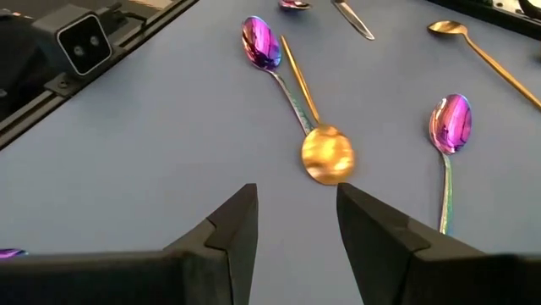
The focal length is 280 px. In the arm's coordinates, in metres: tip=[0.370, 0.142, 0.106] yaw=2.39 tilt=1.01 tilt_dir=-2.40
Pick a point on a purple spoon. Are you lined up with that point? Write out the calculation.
Purple spoon: pixel (263, 42)
Going straight down, the gripper lands at: (263, 270)
Error right in the image ≈ -0.009 m
Error up in the image ≈ 0.227 m
Image right, in the arm's axes = (cos(yaw), sin(yaw)) = (cos(2.39), sin(2.39)) = (-0.731, 0.683)
Image up, in the arm's axes = (-sin(yaw), cos(yaw)) = (-0.683, -0.731)
Move = error right * image right + error up * image up = -0.009 * (-0.731, 0.683) + 0.227 * (-0.683, -0.731) = (-0.148, -0.172) m
Target = tip + move = (0.370, 0.142) + (-0.148, -0.172) = (0.222, -0.030) m
Distance to move = sqrt((-0.148)^2 + (-0.172)^2) = 0.227 m
Lined up (within 0.02 m)? 0.227 >= 0.02, so no
